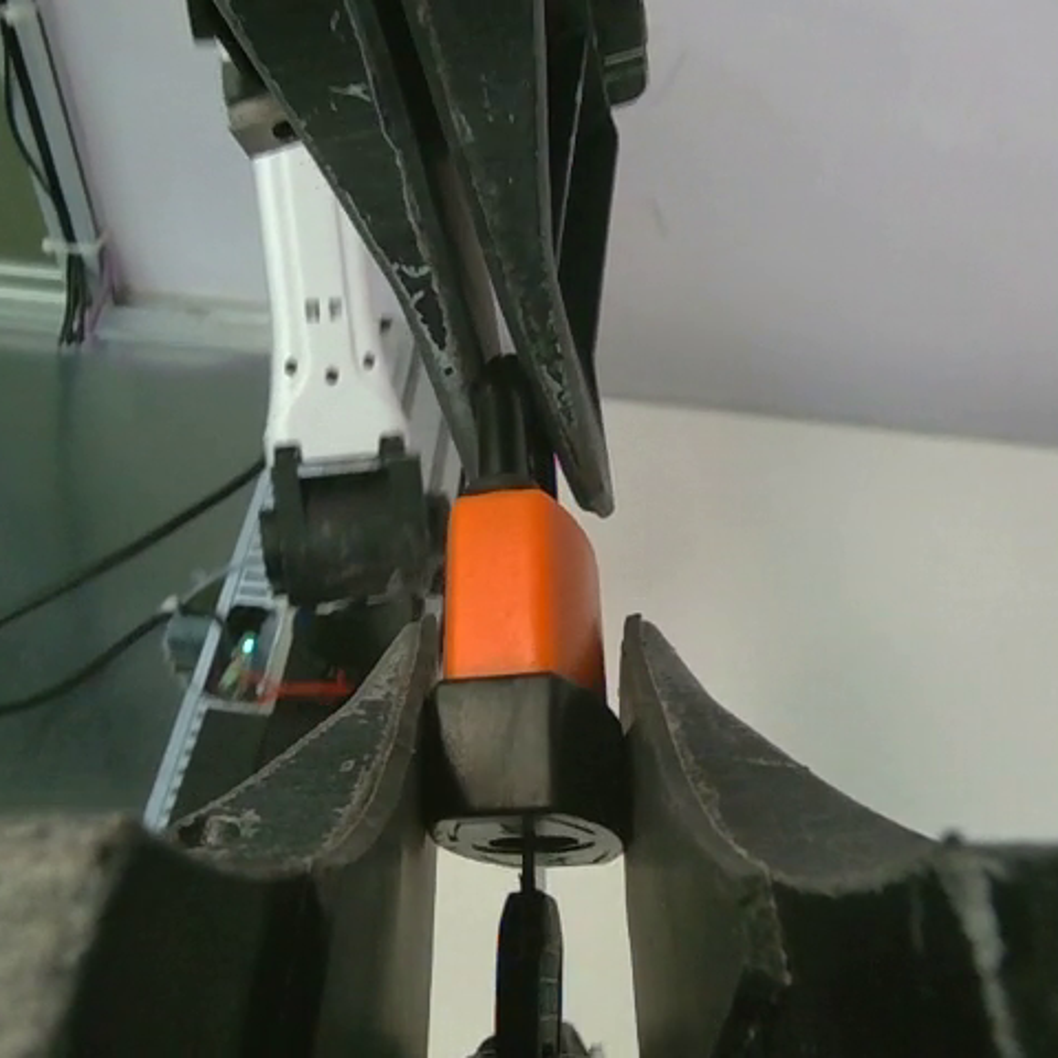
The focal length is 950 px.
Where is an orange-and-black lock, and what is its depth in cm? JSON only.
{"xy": [530, 776], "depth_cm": 10.3}
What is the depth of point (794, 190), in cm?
66.2
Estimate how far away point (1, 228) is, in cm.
78.3
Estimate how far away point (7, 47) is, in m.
0.580
